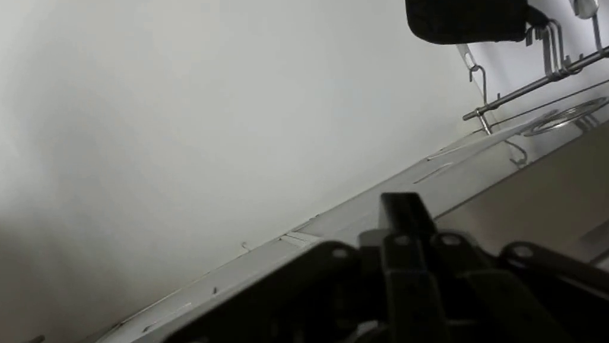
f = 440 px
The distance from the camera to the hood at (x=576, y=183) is 9.6 inches.
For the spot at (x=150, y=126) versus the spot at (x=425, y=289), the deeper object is the spot at (x=150, y=126).
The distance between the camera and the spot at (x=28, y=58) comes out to 25.4 inches.
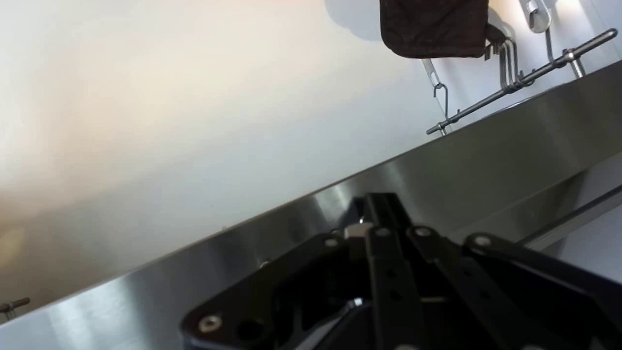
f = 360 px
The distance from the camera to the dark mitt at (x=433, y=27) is 19.4 inches.
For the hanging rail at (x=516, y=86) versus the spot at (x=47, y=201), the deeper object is the spot at (x=47, y=201).
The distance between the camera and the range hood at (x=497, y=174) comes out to 7.5 inches.
